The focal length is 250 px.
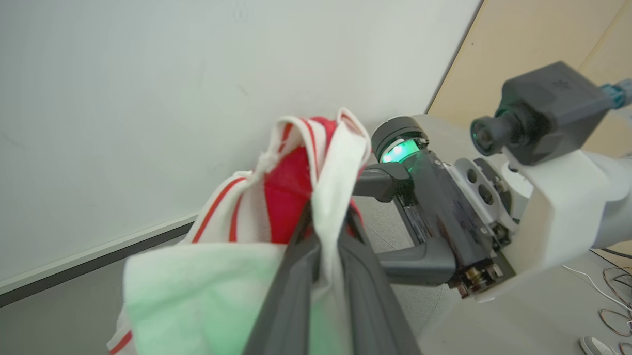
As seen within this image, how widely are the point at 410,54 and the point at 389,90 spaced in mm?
182

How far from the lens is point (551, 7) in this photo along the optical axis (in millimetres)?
1055

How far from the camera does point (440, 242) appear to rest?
0.14 meters

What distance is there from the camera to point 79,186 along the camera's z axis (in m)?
0.50

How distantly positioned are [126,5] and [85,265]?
0.58 metres

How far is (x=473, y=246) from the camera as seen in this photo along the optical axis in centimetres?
13.5

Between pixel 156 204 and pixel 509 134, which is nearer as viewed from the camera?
pixel 509 134

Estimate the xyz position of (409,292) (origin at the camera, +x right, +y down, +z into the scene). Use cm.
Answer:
(18.1, 22.2, 46.8)

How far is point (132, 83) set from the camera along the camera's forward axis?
1.577 feet

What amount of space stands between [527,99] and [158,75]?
596 mm

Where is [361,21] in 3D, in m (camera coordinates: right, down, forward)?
(0.149, -0.511, 0.828)

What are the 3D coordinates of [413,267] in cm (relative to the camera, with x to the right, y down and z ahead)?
(5.3, 4.9, 13.2)

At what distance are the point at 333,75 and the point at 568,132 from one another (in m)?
0.85

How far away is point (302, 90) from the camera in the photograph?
81.2 cm

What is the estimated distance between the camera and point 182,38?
0.50 m

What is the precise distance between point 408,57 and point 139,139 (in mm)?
1136

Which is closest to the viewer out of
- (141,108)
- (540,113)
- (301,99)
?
(540,113)

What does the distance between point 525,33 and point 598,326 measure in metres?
1.33

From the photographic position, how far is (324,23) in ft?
2.40

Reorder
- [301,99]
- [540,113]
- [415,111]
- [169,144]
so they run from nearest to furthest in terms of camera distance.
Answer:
[540,113]
[169,144]
[301,99]
[415,111]

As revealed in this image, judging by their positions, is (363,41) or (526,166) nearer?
(526,166)

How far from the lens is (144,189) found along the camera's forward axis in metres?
0.61

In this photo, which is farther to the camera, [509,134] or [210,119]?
[210,119]
